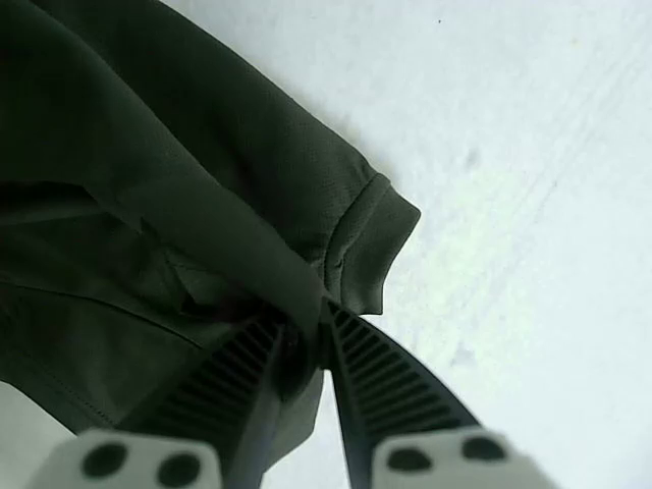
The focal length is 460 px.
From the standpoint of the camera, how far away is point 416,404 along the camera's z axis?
0.297 feet

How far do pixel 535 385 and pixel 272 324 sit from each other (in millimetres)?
180

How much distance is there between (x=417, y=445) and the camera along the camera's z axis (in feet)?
0.25

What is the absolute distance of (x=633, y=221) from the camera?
0.718 feet

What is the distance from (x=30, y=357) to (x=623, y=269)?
0.28m

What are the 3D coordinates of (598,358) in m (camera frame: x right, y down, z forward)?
(0.136, 0.059, 0.240)

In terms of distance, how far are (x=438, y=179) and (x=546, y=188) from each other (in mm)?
51

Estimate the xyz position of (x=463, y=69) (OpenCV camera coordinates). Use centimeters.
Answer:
(5.3, -7.4, 19.5)

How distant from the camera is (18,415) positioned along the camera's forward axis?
0.767ft

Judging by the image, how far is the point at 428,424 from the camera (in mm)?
85

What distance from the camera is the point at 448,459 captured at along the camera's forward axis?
0.238ft

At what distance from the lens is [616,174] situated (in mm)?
212

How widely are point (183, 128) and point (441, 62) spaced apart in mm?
109

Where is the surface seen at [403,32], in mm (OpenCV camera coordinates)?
(27, -88, 190)

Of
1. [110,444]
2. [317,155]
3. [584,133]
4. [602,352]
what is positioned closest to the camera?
[110,444]

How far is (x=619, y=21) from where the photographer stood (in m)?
0.19

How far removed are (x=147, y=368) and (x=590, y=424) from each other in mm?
234

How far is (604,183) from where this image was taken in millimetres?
213

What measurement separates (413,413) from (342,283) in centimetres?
10.7

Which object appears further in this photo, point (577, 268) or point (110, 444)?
point (577, 268)

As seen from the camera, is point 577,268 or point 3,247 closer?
point 3,247

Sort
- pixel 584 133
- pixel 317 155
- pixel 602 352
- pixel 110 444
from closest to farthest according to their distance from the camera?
pixel 110 444 < pixel 317 155 < pixel 584 133 < pixel 602 352

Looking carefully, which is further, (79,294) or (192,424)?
(79,294)
